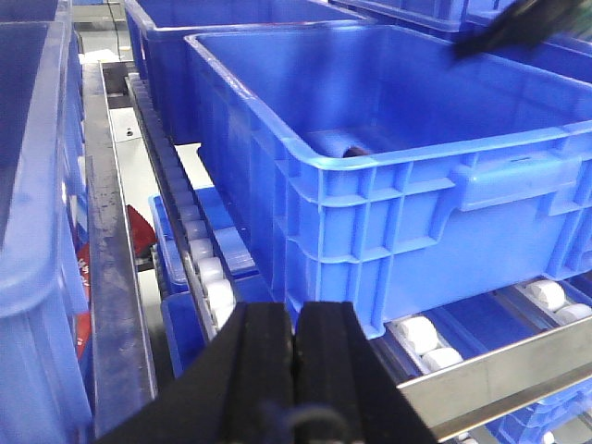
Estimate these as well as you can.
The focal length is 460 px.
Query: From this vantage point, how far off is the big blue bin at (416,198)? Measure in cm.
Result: approximately 31.8 centimetres
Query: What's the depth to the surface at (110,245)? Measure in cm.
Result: approximately 40.1 centimetres
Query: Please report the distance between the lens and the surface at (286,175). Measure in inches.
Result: approximately 12.7 inches
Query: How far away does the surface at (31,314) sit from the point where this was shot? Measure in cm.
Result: approximately 17.8 centimetres
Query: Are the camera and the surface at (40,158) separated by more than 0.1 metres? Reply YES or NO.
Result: YES
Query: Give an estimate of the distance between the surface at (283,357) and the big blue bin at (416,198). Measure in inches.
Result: approximately 9.7 inches
